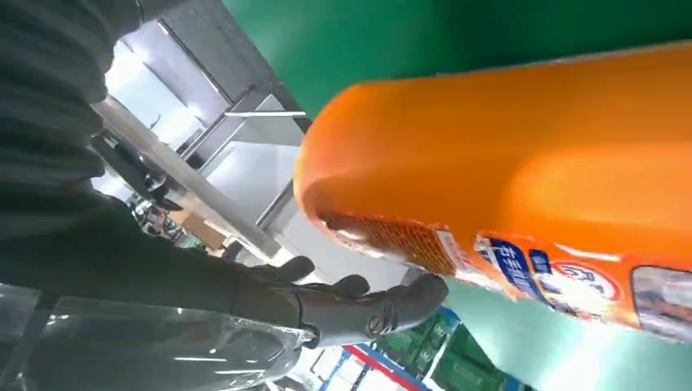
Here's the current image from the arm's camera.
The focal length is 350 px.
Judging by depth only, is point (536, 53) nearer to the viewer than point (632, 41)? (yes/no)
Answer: no
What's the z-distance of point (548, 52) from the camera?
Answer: 12.7 cm
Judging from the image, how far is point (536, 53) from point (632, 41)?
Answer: 2.8 cm
